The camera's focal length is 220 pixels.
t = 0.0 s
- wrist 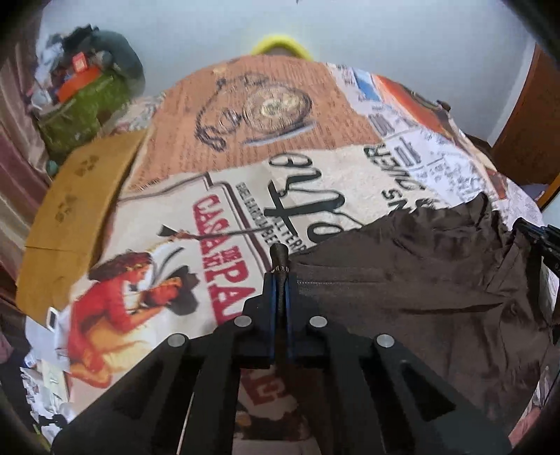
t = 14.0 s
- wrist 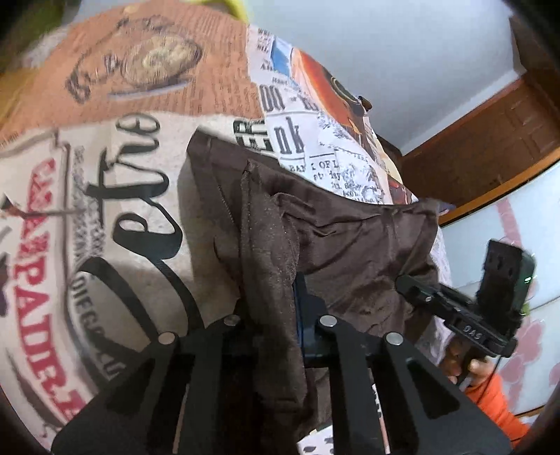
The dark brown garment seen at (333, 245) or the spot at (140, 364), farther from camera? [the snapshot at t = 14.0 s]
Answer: The dark brown garment seen at (333, 245) is further away.
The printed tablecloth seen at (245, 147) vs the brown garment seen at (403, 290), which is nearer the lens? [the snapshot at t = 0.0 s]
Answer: The nearer one is the brown garment.
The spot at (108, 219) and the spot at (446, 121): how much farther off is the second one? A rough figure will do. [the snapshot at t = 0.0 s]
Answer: Depth difference is 8 centimeters.
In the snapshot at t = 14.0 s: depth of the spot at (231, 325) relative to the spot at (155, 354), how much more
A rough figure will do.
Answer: Approximately 2 centimeters.
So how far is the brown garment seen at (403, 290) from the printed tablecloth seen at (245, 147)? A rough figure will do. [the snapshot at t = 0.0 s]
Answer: ~30 centimeters
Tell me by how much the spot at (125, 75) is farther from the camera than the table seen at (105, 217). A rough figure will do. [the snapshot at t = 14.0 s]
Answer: It's 6 centimeters deeper.
